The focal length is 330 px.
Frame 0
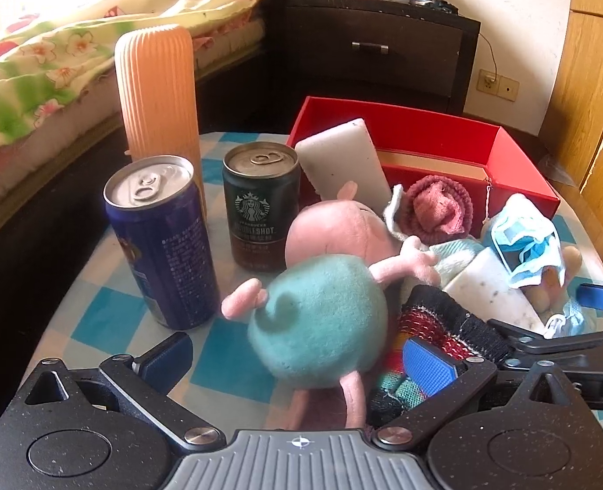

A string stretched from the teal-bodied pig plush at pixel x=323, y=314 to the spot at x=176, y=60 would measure 187 millimeters.
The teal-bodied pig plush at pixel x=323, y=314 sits 149 millimeters from the camera.
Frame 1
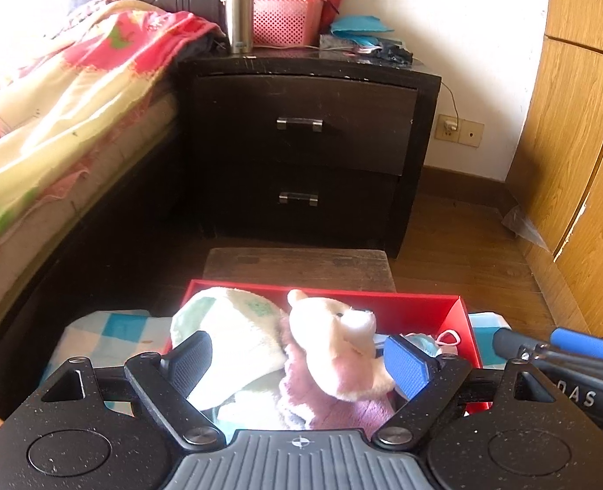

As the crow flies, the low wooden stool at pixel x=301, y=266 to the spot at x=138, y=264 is 323 millimeters.
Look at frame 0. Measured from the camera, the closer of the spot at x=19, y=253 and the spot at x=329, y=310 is the spot at x=329, y=310.
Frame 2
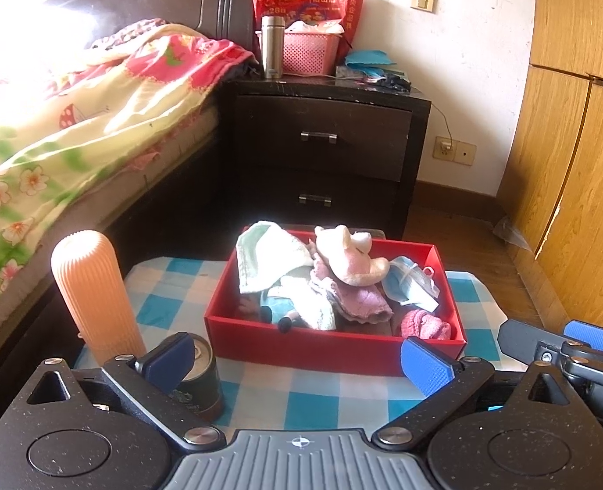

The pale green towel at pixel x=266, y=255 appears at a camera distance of 386 millimeters.
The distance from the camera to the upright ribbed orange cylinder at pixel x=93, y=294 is 218 millimeters.
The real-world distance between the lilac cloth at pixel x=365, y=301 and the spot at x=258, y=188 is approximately 639 millimeters.
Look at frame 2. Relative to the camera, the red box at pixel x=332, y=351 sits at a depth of 330 millimeters.
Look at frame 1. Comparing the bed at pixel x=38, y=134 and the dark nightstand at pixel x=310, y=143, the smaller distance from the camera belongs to the bed.
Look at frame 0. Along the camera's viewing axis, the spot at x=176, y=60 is 186 millimeters out.
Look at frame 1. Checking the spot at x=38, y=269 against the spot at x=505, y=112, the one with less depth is the spot at x=38, y=269.
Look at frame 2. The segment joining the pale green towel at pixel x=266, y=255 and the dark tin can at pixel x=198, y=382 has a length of 180 millimeters.
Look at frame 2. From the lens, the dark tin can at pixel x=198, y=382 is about 243 millimeters away.
